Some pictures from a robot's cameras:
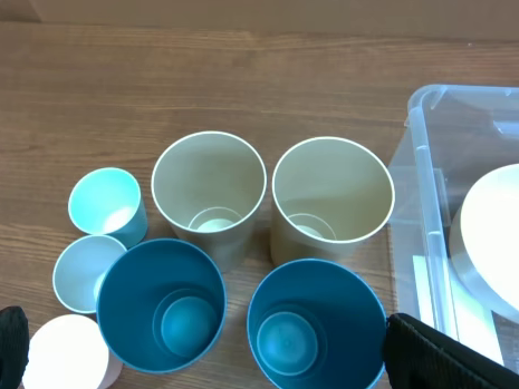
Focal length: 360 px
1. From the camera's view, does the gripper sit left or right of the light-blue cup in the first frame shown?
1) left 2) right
2) right
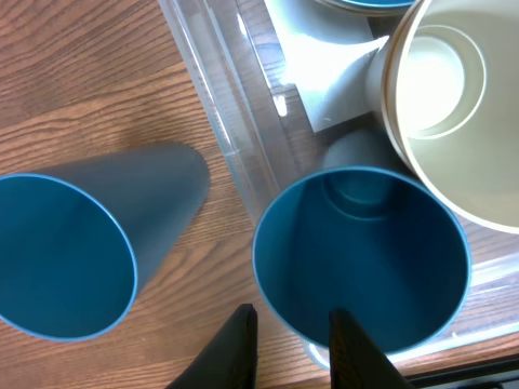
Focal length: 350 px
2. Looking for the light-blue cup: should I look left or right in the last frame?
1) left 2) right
1) left
